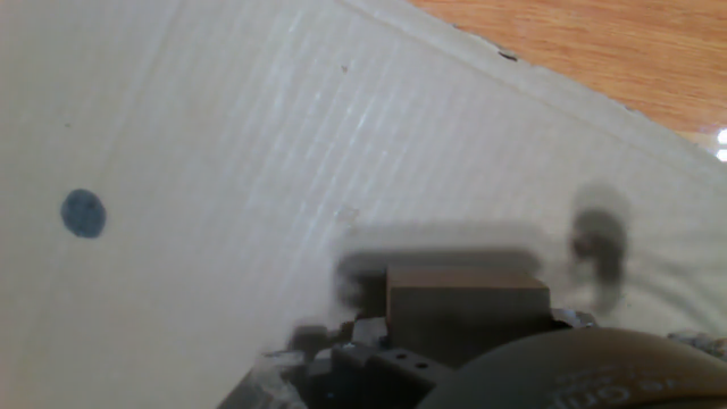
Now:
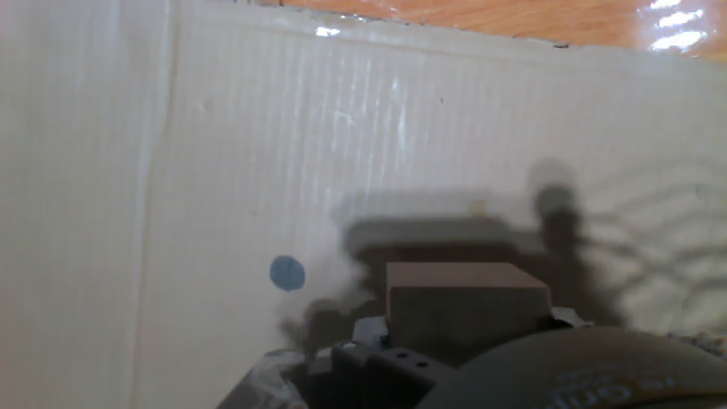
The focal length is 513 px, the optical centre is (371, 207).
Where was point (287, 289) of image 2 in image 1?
[72, 237]
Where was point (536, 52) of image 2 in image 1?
[478, 55]
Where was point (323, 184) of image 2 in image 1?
[164, 120]
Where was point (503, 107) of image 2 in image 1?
[418, 106]
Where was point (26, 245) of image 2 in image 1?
out of view
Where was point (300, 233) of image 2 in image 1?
[113, 171]
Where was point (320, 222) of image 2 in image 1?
[144, 166]
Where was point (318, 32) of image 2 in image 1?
out of view
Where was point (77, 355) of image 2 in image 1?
out of view
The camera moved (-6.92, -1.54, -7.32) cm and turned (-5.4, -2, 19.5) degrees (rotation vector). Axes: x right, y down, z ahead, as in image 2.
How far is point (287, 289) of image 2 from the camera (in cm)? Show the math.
Match in image 1: (72, 237)
Lens distortion: small
Without the rotation = (72, 237) rotated by (5.4, 2, -19.5) degrees = (116, 282)
Parallax in x = 116 - 287 = -171 px
Pixels from centre = 116 - 371 = -255 px
Depth = (focal length · move right - pixels from centre · move ahead) / parallax = (513 · (-6.92) - (-255) · (-7.32)) / (-171) = (-3549.96 - 1866.6) / (-171) = -5416.56 / (-171) = 31.7 cm
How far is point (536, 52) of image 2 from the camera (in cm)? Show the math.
Match in image 1: (478, 55)
Lens distortion: small
Without the rotation = (478, 55) rotated by (5.4, 2, -19.5) degrees = (433, -31)
Parallax in x = 433 - 536 = -103 px
Pixels from centre = 433 - 371 = 62 px
Depth = (focal length · move right - pixels from centre · move ahead) / parallax = (513 · (-6.92) - 62 · (-7.32)) / (-103) = (-3549.96 - (-453.84)) / (-103) = -3096.12 / (-103) = 30.1 cm
